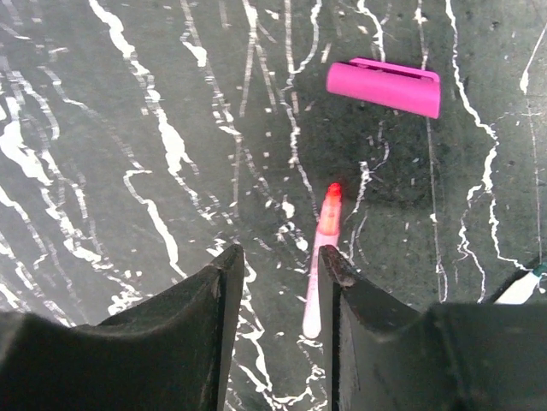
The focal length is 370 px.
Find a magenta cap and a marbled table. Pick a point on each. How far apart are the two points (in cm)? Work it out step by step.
Magenta cap: at (384, 86), depth: about 13.2 cm
Marbled table: at (64, 128), depth: about 21.5 cm
Gap in the image plane: about 16.7 cm
Depth gap = 21.5 - 13.2 = 8.3 cm
Distance = sqrt(gap in the image plane^2 + depth gap^2) = sqrt(16.7^2 + 8.3^2) = 18.6 cm
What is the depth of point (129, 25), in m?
0.164
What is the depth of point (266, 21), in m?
0.144
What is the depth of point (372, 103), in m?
0.146
